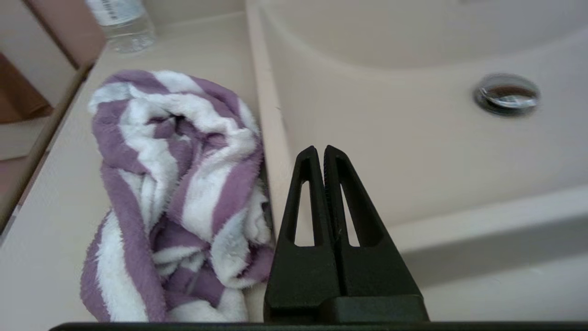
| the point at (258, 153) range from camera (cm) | 21.5 |
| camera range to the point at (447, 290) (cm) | 19.5 |
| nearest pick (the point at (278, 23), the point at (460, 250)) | point at (460, 250) |
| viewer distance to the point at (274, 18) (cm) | 36.2 |
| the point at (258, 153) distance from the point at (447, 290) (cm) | 15.7 |
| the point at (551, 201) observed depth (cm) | 14.6 |
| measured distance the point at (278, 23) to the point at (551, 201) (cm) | 33.0 |
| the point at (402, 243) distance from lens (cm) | 14.1 |
